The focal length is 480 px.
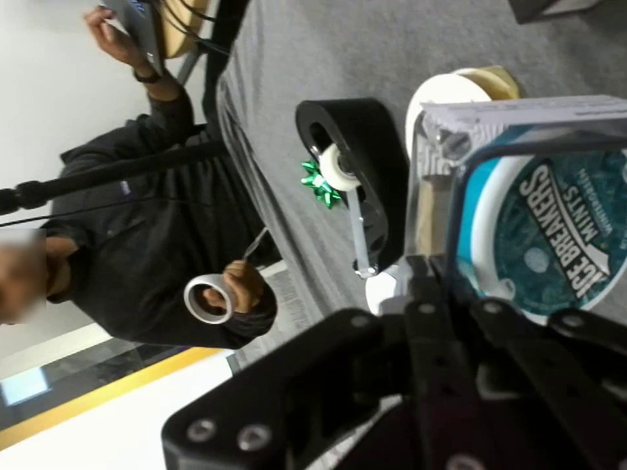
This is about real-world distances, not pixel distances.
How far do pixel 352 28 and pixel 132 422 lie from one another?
270.2 cm

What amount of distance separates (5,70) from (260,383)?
4.241ft

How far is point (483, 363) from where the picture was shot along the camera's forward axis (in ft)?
0.373

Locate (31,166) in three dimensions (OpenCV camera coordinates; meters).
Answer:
(-0.655, -0.161, 1.172)

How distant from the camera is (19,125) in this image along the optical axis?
1.154m

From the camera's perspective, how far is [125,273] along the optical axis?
1.026 meters

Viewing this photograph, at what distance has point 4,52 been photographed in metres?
1.119

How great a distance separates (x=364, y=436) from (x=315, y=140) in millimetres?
390

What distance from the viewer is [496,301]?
0.422ft

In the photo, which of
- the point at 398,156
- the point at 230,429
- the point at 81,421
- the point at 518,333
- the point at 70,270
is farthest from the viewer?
the point at 81,421

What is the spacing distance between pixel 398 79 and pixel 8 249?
31.08 inches

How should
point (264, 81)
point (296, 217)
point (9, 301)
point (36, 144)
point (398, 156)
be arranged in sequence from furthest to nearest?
point (36, 144) > point (9, 301) > point (296, 217) > point (264, 81) > point (398, 156)

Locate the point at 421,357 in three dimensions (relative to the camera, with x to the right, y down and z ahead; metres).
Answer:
(0.022, 0.025, 0.097)

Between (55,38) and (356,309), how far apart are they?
1.287m

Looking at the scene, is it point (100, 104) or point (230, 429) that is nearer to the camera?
point (230, 429)

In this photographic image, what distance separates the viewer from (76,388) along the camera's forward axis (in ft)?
8.495

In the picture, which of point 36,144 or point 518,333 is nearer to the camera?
point 518,333

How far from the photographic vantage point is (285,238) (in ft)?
2.401

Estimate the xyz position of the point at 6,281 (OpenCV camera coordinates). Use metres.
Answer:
(-0.529, 0.081, 0.872)

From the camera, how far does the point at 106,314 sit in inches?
40.98

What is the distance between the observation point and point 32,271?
0.900m

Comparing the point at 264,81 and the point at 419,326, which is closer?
the point at 419,326

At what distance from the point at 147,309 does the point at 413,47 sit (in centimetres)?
85.0
